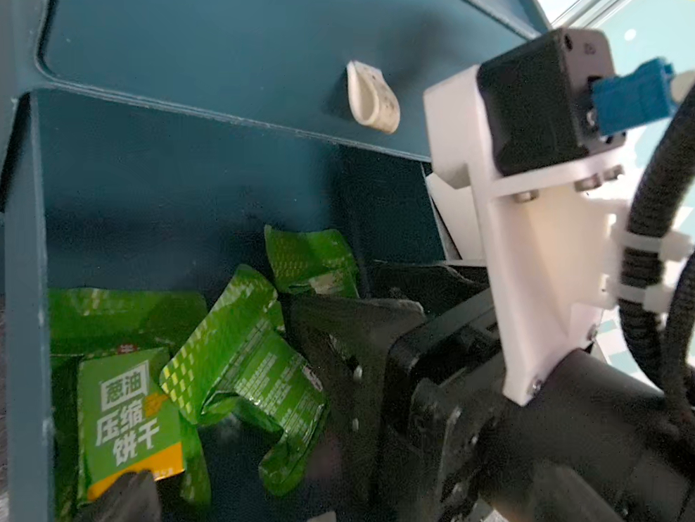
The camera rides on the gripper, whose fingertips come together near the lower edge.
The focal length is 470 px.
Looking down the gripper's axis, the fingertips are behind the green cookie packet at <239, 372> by 8.4 centimetres.
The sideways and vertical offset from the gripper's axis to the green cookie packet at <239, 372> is 3.9 centimetres to the left and 4.3 centimetres down.
